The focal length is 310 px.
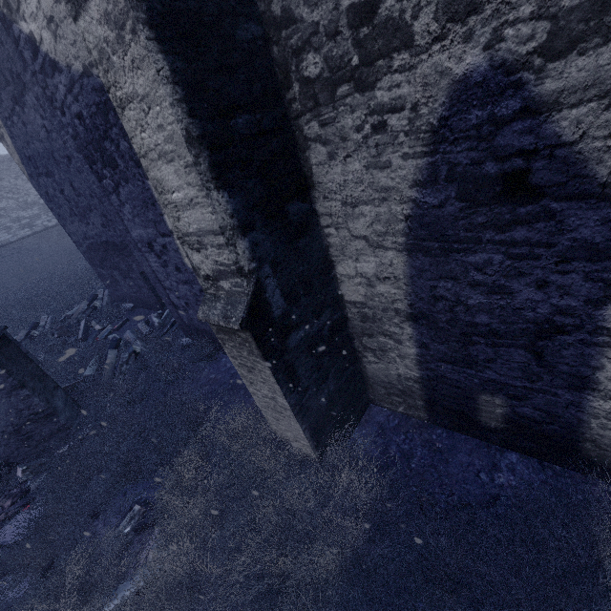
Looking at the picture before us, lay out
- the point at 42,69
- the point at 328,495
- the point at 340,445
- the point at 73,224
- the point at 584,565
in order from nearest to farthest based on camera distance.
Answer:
1. the point at 584,565
2. the point at 328,495
3. the point at 340,445
4. the point at 42,69
5. the point at 73,224

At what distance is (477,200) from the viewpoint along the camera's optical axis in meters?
2.02

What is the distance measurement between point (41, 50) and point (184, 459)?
553 centimetres

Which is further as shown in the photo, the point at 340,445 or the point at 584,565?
the point at 340,445

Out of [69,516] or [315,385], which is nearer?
[315,385]

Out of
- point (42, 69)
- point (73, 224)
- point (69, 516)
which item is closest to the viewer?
point (69, 516)

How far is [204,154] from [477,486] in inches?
146

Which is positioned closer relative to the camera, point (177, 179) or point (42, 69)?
point (177, 179)

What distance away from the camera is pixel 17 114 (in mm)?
6957

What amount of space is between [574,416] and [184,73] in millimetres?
3764

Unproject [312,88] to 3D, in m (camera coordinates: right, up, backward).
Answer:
(0.05, 1.58, -2.22)

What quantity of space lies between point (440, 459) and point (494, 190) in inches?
108

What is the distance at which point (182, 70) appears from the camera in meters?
1.78

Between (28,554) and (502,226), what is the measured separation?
222 inches

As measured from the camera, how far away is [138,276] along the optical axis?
340 inches

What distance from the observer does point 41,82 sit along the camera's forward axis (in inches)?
172

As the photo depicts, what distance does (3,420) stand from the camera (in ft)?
15.3

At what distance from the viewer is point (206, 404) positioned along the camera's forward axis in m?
4.66

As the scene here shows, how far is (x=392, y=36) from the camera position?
5.88ft

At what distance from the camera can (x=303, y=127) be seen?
2441mm

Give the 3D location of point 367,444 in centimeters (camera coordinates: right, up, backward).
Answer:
(74, -167, -368)

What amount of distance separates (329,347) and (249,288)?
129cm

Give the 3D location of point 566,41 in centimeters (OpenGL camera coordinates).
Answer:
(122, 124, -143)
